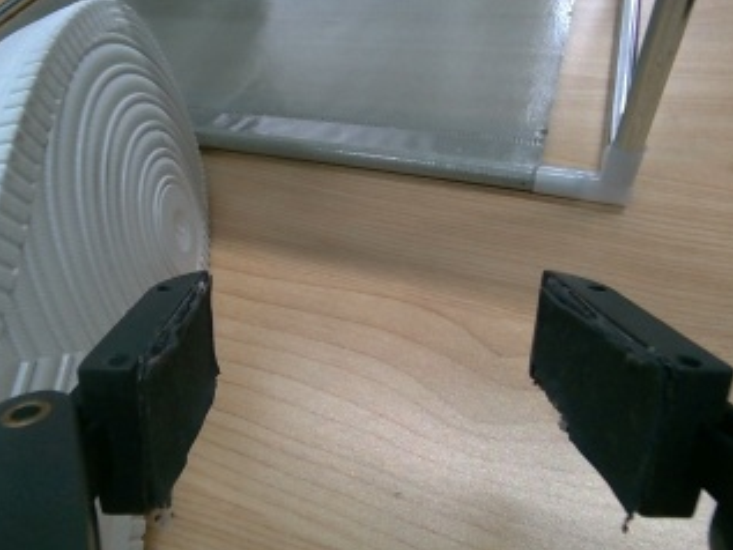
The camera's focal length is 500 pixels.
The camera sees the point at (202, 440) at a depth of 0.166 m.
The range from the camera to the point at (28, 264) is 0.104 m.
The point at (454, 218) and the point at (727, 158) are 0.113 m apart.
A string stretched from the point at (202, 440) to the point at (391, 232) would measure 0.109 m.
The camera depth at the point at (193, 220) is 0.196 m.
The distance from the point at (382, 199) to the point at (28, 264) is 0.148 m.
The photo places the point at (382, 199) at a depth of 0.224 m.
